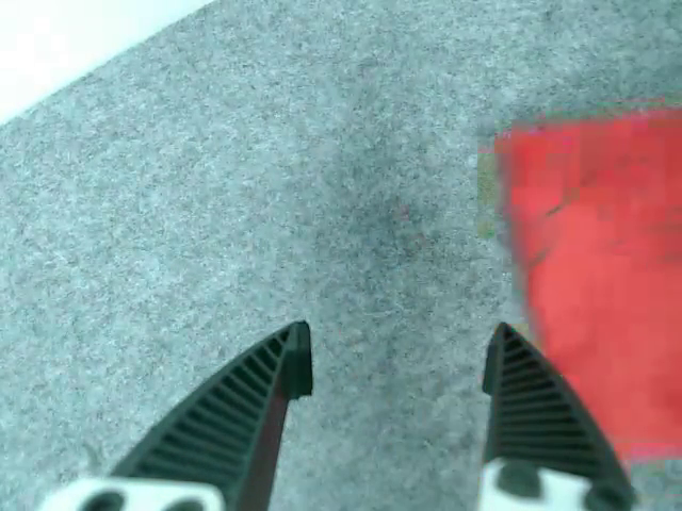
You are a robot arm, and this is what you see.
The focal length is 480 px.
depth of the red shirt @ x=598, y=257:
24.9 centimeters
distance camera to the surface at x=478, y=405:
23.8 centimeters
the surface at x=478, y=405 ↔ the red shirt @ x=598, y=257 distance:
9.8 centimeters
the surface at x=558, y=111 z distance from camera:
27.3 centimeters
